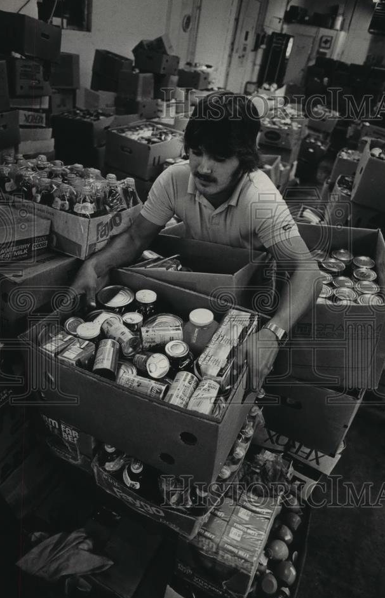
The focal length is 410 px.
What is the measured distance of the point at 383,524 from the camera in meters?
2.09

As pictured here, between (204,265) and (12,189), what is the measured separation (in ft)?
2.98

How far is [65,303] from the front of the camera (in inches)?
58.9

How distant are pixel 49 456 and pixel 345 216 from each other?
8.40ft

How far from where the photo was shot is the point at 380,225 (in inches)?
110

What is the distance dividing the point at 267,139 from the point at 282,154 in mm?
279

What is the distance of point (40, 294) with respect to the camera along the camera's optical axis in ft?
4.88

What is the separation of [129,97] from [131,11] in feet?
5.89

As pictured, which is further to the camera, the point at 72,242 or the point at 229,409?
the point at 72,242

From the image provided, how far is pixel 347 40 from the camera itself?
563 inches

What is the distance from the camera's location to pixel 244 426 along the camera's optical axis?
1574mm

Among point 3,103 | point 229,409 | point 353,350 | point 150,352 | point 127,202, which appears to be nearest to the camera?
point 229,409

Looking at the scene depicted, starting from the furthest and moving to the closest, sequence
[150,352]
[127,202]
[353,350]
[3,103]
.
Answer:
[3,103] > [127,202] > [353,350] > [150,352]

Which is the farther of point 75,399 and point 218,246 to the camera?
point 218,246

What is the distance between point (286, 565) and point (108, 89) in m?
5.33

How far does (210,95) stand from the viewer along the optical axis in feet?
5.62

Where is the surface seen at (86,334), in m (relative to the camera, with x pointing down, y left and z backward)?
(0.12, 0.35, -1.34)

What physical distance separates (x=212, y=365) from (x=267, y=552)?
89cm

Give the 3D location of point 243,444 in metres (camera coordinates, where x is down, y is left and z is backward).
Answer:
(0.54, -0.19, -1.52)

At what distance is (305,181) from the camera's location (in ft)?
21.5

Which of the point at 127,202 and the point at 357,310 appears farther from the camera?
the point at 127,202

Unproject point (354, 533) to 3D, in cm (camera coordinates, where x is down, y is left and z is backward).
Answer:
(117, -80, -202)

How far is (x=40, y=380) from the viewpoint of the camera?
1275 millimetres
